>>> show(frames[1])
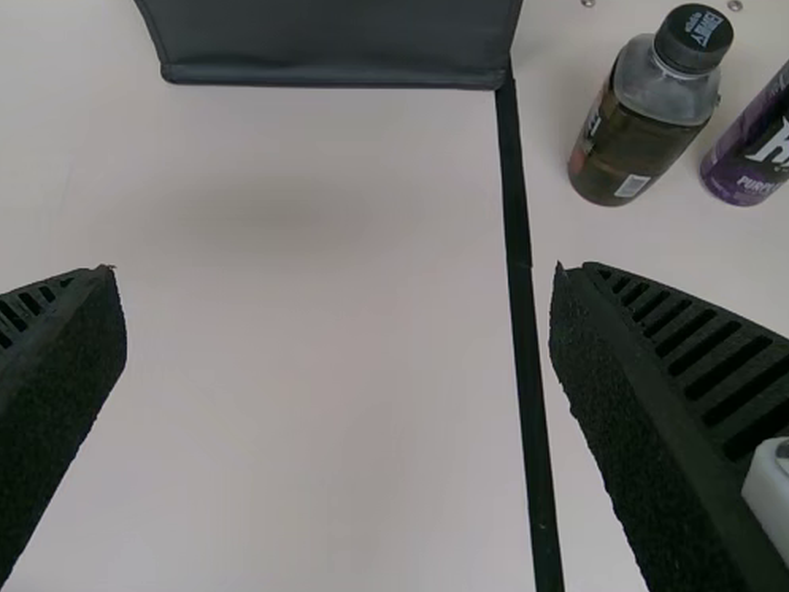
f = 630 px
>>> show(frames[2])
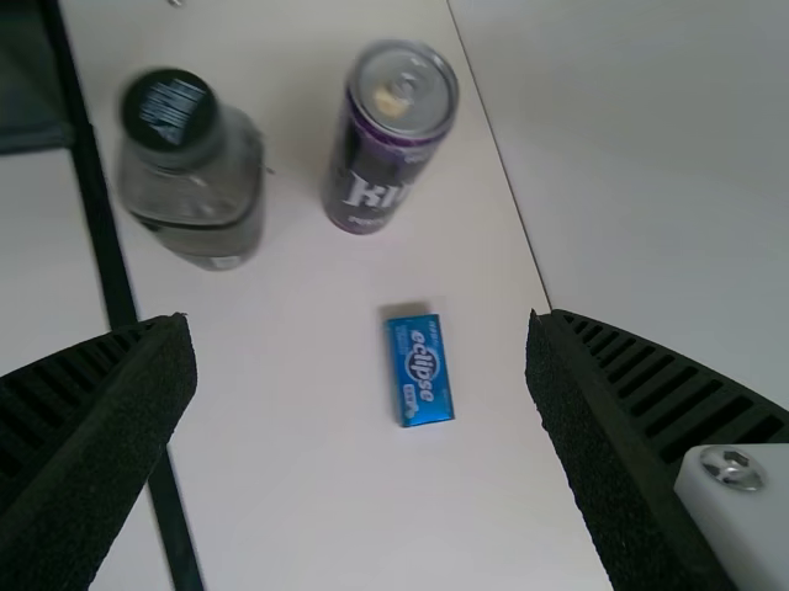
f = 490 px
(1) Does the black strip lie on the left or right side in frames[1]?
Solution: Right.
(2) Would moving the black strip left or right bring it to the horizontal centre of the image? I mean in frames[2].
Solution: Right.
